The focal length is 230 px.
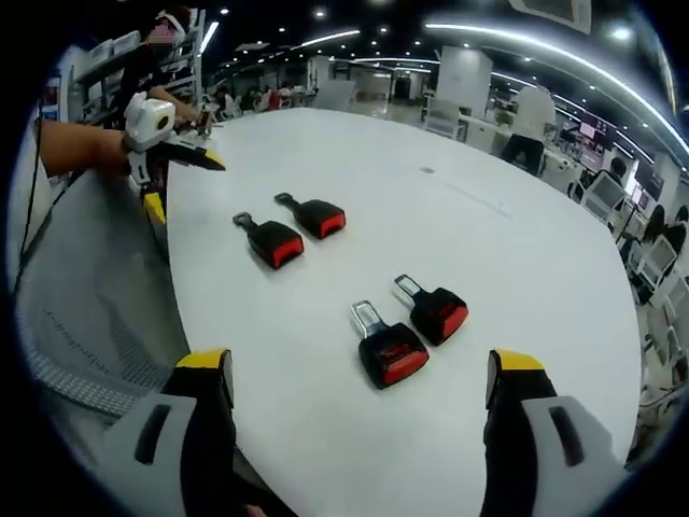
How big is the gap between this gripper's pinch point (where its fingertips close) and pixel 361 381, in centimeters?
9.3

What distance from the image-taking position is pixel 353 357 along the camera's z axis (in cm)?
21.8

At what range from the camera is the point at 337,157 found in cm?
66.6

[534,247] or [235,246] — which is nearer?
[235,246]

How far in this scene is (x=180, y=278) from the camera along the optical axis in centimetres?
26.5

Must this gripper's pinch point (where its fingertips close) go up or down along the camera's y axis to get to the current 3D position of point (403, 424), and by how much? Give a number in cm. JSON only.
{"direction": "down", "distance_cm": 9.2}

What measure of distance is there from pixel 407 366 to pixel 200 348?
0.217 m

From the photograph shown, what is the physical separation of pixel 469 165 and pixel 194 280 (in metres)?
1.026

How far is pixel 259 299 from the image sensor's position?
0.260 meters

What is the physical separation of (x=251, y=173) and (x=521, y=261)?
689 millimetres

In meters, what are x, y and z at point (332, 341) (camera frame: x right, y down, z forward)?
(-0.020, 0.089, 0.230)

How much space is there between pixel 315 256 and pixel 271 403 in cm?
21.0

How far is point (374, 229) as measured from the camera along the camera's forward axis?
399mm

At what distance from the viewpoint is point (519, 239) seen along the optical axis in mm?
456

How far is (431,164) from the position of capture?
76.7 centimetres

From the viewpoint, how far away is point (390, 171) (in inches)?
25.41

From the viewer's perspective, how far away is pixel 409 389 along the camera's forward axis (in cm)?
19.4

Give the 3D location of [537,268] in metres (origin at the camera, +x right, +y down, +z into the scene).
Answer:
(0.405, 0.024, 0.372)

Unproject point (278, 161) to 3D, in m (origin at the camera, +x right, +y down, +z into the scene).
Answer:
(-0.216, -0.289, 0.616)

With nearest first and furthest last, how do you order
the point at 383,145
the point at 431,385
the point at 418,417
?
1. the point at 418,417
2. the point at 431,385
3. the point at 383,145

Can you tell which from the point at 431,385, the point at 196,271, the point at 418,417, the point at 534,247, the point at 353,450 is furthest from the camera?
the point at 534,247

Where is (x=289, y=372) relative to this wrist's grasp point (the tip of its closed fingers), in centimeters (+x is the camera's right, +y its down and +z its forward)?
(-6.4, 5.0, 7.2)

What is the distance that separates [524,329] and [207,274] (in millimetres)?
470

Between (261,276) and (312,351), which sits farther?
(261,276)

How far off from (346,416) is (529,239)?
0.592m

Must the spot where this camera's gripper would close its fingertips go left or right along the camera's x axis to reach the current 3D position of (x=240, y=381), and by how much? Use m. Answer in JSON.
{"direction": "left", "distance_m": 0.111}

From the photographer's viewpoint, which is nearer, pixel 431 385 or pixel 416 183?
pixel 431 385
